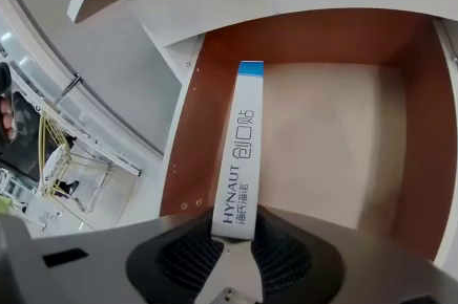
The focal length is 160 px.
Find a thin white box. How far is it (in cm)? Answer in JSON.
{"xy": [243, 139], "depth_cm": 10.3}
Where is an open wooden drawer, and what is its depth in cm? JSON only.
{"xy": [334, 129], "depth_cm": 19.3}
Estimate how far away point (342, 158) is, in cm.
18.2
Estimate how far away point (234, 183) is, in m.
0.092
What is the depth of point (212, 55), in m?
0.233
